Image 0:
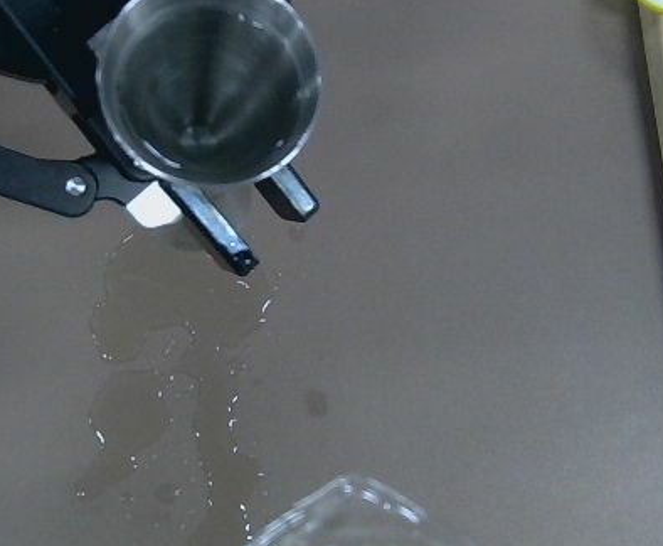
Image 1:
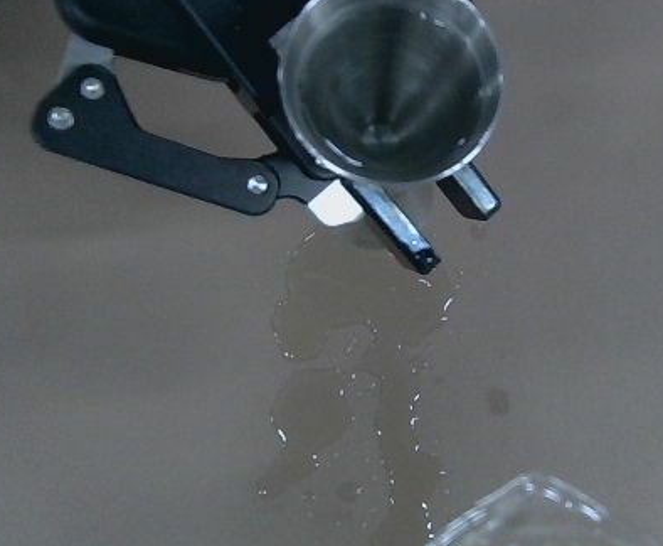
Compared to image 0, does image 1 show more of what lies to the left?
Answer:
yes
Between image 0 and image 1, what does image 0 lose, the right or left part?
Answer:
left
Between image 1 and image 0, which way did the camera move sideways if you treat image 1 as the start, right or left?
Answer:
right
